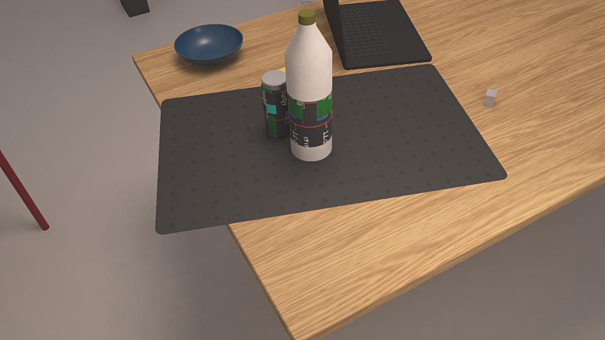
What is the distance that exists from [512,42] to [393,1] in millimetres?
378

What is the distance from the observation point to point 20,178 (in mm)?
2078

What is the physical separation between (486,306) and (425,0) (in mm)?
989

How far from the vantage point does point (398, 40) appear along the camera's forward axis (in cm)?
133.4

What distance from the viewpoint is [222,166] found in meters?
1.03

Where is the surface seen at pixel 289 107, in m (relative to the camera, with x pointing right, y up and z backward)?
(-0.026, 0.123, -0.961)

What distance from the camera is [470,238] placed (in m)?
0.87

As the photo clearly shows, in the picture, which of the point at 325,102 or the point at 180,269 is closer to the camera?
the point at 325,102

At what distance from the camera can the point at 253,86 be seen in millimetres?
1231

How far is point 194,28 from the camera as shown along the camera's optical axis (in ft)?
4.45

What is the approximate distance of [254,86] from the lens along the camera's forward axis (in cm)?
123.1

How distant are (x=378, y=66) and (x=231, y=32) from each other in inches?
16.43

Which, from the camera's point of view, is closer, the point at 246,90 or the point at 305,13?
the point at 305,13

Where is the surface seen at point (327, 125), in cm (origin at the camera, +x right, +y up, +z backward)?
(4.9, 9.0, -97.7)

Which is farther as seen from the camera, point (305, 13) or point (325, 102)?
point (325, 102)

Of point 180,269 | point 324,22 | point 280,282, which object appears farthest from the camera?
point 180,269

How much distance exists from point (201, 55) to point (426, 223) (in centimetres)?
78.2

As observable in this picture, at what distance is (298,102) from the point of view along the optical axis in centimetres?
92.7

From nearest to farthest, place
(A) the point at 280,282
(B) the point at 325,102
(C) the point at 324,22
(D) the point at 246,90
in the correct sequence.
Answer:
(A) the point at 280,282 → (B) the point at 325,102 → (D) the point at 246,90 → (C) the point at 324,22

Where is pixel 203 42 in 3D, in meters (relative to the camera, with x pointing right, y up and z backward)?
(-0.276, 0.356, -1.368)

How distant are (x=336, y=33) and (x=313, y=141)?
1.329 feet

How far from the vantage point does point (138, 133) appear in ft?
7.40

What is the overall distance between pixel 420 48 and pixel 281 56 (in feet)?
1.22
